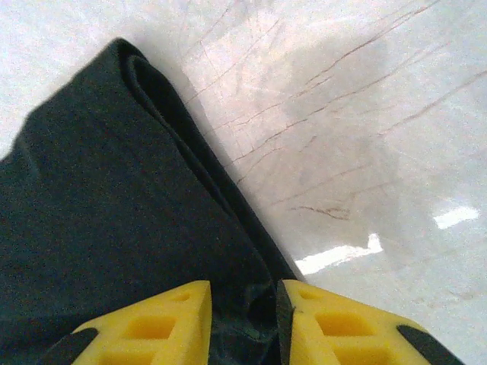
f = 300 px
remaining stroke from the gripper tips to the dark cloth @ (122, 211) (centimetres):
4.4
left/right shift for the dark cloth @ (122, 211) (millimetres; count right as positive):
-53
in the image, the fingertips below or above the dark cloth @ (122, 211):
below
